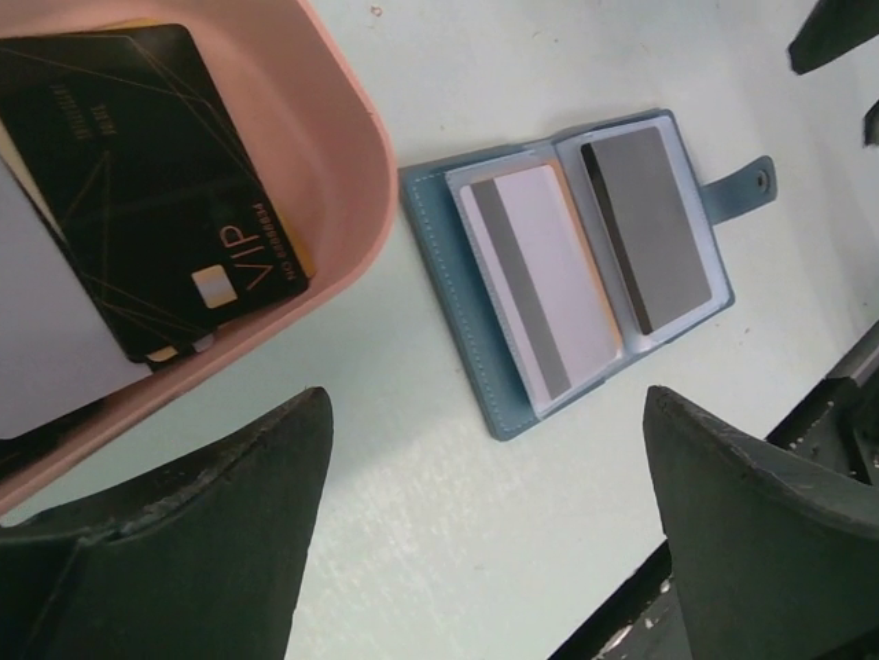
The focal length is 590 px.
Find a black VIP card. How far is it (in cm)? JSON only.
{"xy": [103, 96], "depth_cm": 15.7}
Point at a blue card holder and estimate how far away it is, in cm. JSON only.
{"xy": [743, 191], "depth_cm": 27.9}
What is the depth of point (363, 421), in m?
0.20
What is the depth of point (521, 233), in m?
0.23
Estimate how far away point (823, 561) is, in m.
0.07
